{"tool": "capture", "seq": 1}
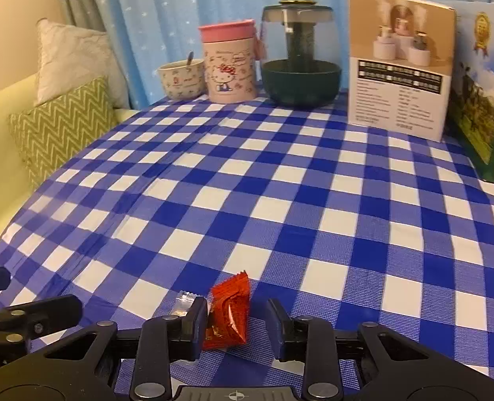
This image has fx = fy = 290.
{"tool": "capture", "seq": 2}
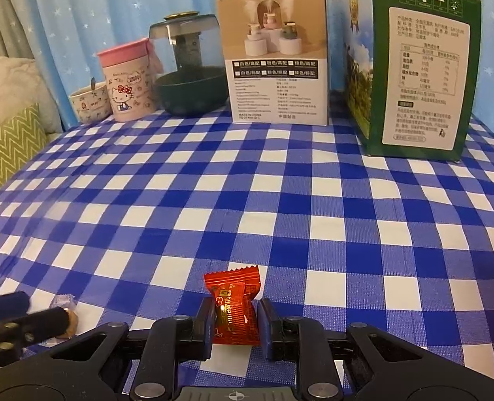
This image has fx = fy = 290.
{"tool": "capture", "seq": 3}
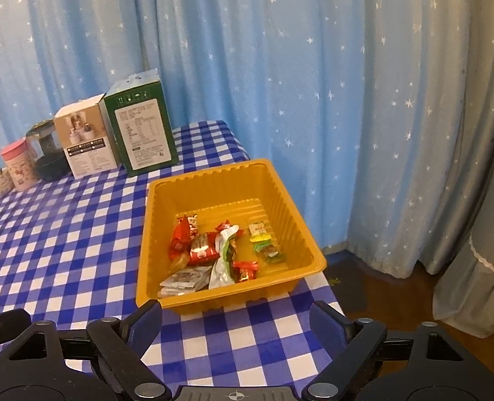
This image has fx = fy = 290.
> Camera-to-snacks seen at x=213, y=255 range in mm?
394
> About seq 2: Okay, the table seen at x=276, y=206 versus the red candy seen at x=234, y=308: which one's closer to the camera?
red candy
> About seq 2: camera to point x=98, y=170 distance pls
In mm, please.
342
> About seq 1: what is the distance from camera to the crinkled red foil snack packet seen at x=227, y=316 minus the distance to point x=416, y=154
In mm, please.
-156
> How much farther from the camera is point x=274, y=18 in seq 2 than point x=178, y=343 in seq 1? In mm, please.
225
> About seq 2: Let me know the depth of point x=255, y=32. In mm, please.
325
